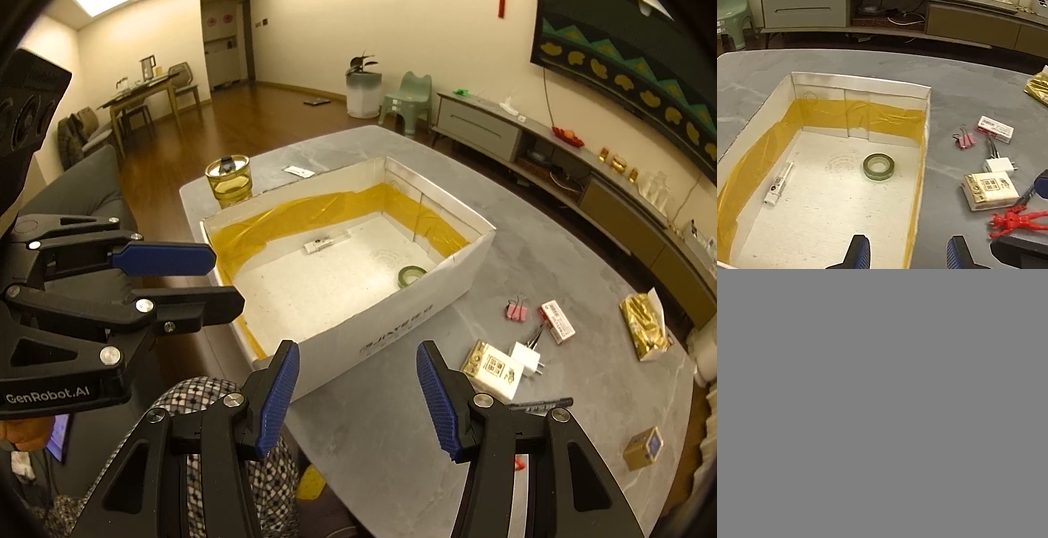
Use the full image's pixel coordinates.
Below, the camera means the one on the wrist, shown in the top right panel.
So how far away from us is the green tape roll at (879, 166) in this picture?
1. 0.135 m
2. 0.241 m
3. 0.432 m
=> 3
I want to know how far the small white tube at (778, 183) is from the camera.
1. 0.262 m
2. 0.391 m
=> 2
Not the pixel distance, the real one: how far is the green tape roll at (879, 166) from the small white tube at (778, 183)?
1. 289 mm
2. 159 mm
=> 2
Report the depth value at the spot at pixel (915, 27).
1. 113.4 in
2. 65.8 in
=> 2
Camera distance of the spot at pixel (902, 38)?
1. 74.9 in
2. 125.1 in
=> 1
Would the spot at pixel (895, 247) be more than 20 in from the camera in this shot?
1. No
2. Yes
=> 1
